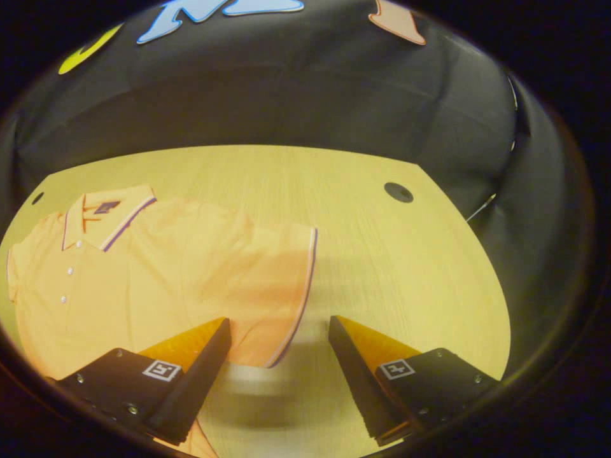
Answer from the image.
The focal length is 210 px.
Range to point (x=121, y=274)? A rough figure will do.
0.13 meters

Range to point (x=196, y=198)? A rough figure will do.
0.23 meters

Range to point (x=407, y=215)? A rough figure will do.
0.27 meters

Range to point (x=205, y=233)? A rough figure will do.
0.19 meters

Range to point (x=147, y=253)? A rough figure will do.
0.16 meters

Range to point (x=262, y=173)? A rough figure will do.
0.29 meters

